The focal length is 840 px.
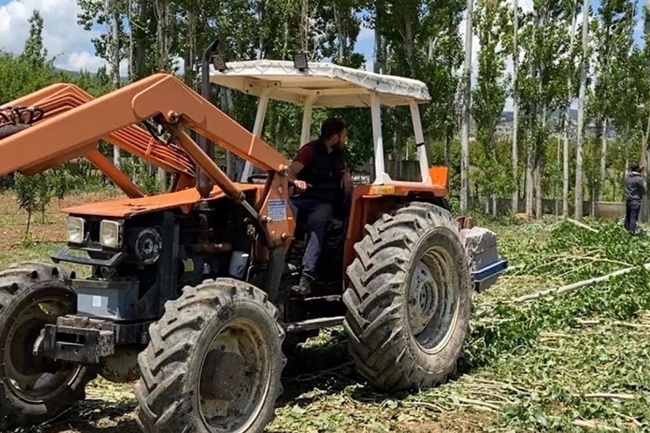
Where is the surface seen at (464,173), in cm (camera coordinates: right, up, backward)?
(459, 142, -2752)

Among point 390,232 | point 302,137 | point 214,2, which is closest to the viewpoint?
point 390,232

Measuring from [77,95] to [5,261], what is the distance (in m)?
10.2

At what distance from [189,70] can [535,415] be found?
84.9 ft

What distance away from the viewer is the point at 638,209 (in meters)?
20.2

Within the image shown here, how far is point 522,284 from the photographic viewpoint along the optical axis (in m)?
12.1

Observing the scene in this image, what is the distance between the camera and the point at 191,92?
5425mm

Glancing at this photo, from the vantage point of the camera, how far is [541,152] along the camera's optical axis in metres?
30.8

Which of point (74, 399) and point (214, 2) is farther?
point (214, 2)

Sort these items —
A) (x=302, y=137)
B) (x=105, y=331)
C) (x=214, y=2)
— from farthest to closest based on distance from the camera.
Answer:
(x=214, y=2), (x=302, y=137), (x=105, y=331)

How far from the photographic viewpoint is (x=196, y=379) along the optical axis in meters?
4.85

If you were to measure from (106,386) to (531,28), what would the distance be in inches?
1008

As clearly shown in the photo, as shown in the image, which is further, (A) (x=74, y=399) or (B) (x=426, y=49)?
(B) (x=426, y=49)

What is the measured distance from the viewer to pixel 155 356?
15.8 ft

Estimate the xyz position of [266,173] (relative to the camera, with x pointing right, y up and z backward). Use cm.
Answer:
(-44, 33, -632)

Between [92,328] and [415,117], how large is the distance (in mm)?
3720

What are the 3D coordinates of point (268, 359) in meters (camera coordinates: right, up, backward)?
(-0.36, -0.92, -5.43)

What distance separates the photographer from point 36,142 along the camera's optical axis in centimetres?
453

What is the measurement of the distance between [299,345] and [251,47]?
22326mm

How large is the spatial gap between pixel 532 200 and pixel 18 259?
71.1ft

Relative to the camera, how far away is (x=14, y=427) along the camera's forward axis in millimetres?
5734

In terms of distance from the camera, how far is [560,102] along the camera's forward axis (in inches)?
1206

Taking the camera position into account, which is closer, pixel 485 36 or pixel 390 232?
pixel 390 232
